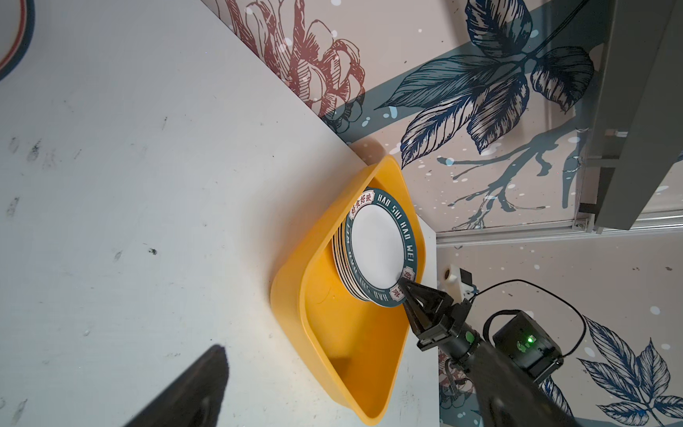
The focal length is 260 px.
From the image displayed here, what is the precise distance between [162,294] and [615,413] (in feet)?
2.94

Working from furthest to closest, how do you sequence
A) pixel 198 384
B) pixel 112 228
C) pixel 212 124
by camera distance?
pixel 212 124 → pixel 112 228 → pixel 198 384

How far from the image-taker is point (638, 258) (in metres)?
0.63

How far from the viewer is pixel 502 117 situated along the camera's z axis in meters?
0.44

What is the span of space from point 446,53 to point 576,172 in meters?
0.42

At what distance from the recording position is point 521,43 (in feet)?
1.06

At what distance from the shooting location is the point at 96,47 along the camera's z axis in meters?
0.22

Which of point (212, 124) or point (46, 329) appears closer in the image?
point (46, 329)

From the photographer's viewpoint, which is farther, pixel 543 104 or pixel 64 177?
pixel 543 104

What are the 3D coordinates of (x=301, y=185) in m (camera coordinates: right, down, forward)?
(-0.058, -0.039, 0.393)

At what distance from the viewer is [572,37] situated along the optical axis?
0.31m

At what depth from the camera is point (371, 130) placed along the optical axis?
19.45 inches

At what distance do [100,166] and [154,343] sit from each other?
0.14m

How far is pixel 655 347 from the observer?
1.871 ft

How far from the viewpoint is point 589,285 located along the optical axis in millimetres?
670

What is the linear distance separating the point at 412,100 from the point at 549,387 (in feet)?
2.41

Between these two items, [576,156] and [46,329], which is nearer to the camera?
[46,329]

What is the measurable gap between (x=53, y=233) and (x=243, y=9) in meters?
0.29

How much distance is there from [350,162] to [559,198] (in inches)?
21.37

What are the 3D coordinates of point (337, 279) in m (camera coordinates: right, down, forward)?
(-0.006, 0.099, 0.432)

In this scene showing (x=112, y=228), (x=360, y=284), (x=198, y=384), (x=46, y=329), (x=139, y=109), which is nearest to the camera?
(x=198, y=384)

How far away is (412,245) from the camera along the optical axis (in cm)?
52.2

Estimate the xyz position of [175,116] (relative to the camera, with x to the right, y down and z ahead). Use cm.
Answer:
(-16.2, -8.9, 26.2)
